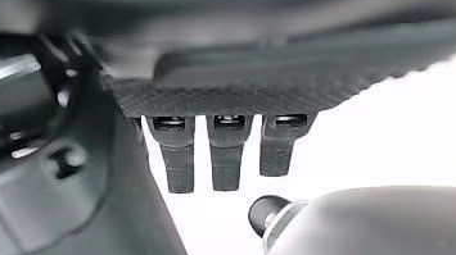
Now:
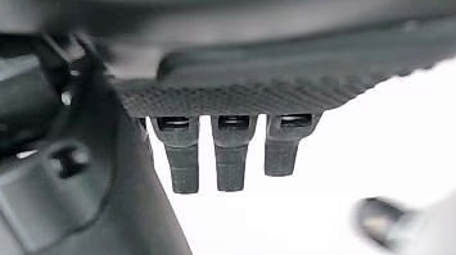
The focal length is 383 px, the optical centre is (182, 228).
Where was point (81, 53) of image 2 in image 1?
on the gripper
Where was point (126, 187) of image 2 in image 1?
on the gripper
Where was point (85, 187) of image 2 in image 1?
moved
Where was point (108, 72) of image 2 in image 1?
on the gripper
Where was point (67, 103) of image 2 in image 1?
on the gripper
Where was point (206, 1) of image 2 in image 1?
on the gripper
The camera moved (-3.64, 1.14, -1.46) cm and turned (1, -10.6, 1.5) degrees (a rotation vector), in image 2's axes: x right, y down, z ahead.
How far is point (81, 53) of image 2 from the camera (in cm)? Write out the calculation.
Match in image 1: it moves with the camera, so can't triangulate
Estimated depth ~ 5.9 cm
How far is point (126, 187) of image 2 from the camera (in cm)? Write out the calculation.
Match in image 1: it moves with the camera, so can't triangulate
Estimated depth ~ 6.1 cm
